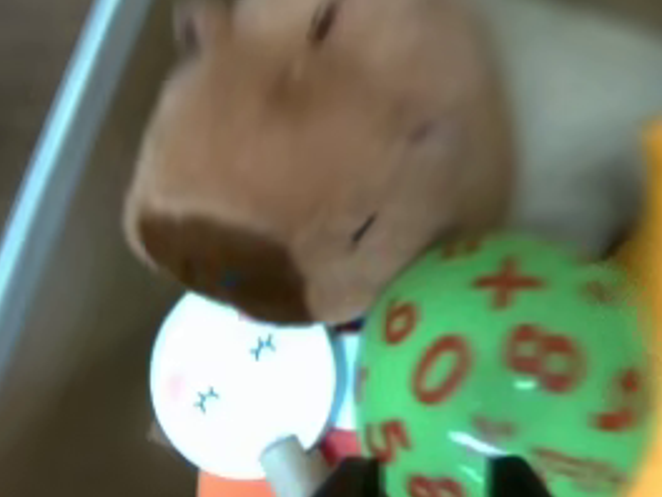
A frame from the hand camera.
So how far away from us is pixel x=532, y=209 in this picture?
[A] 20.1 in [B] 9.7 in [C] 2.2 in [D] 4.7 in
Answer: B
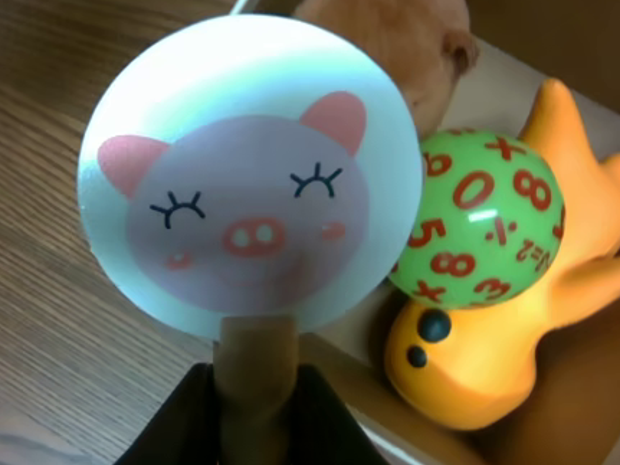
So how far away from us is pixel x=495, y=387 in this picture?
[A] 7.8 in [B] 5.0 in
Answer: A
